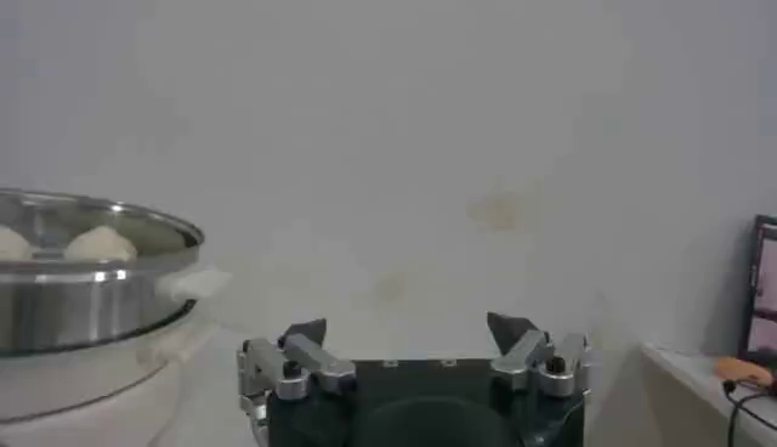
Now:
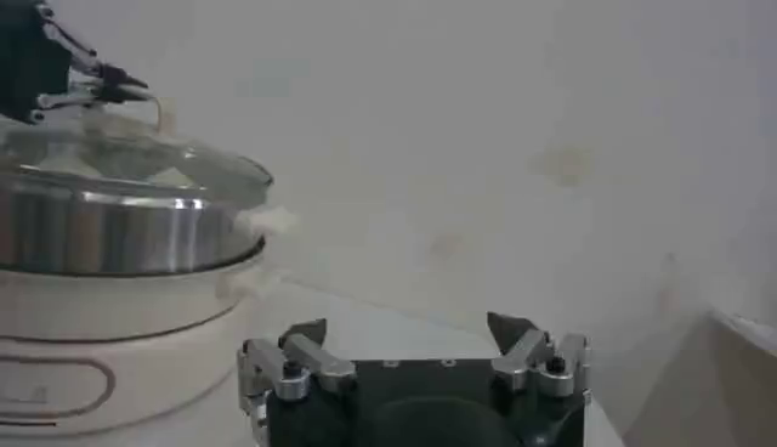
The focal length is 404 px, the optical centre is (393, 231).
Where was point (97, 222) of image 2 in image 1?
[6, 302]
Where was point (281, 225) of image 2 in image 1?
[207, 288]
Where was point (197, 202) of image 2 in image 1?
[119, 272]
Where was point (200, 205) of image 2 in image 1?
[123, 275]
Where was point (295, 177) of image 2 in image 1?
[241, 226]
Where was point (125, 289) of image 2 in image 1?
[37, 365]
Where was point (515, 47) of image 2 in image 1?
[446, 104]
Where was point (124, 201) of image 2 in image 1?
[37, 279]
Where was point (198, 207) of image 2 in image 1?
[121, 277]
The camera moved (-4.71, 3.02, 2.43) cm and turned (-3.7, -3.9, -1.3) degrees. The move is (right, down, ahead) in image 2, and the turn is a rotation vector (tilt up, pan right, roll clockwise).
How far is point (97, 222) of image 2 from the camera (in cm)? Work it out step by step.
Same point in image 1: (6, 302)
Lens distortion: small
Corrected for the turn = (6, 302) rotated by (3.7, 3.9, 1.3) degrees = (57, 264)
Parallax in y = 264 - 222 = 42 px
Pixels from centre = 264 - 231 = 33 px
Depth = (focal length * move down - pixels from centre * move ahead) / parallax = (404 * 3.02 - 33 * 2.43) / 42 = (1220.08 - 80.19) / 42 = 1139.89 / 42 = 27.1 cm
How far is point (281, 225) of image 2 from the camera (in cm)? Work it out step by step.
Same point in image 1: (207, 288)
Lens distortion: small
Corrected for the turn = (207, 288) rotated by (3.7, 3.9, 1.3) degrees = (240, 257)
Parallax in x = 240 - 281 = -41 px
Pixels from centre = 240 - 393 = -153 px
Depth = (focal length * move right - pixels from centre * move ahead) / parallax = (404 * (-4.71) - (-153) * 2.43) / (-41) = (-1902.84 - (-371.79)) / (-41) = -1531.05 / (-41) = 37.3 cm
